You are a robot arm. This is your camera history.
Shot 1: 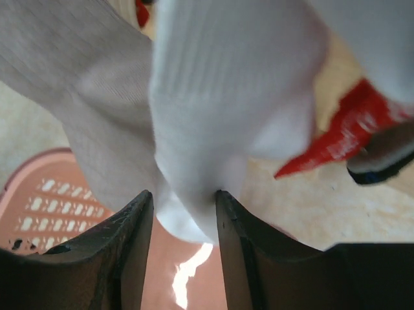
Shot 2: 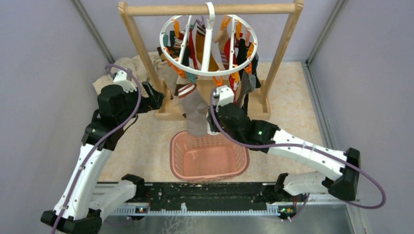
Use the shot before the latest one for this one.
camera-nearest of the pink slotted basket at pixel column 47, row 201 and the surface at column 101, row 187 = The surface at column 101, row 187
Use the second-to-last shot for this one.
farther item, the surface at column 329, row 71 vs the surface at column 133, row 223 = The surface at column 329, row 71
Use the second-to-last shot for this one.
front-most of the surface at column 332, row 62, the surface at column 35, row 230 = The surface at column 35, row 230
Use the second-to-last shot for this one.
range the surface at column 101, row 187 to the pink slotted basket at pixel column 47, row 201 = 119 mm
